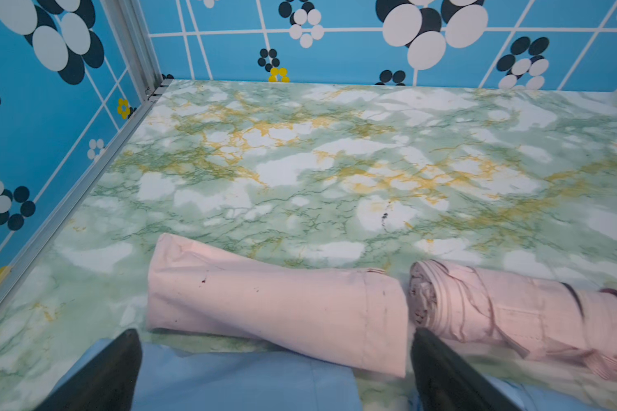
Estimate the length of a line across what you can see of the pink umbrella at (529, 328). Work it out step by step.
Actual span ≈ 5.3 cm
Endpoints: (525, 358), (538, 278)
Apparent span = sqrt((538 - 525)^2 + (358 - 278)^2) = 81 px
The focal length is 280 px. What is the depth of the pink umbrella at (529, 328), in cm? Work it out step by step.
Depth = focal length * actual span / apparent span = 280 * 5.3 / 81 = 18.3 cm
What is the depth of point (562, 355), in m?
0.178
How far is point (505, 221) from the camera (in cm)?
26.6
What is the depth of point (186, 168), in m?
0.334
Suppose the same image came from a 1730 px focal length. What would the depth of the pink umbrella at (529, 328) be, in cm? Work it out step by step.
Depth = focal length * actual span / apparent span = 1730 * 5.3 / 81 = 113.2 cm
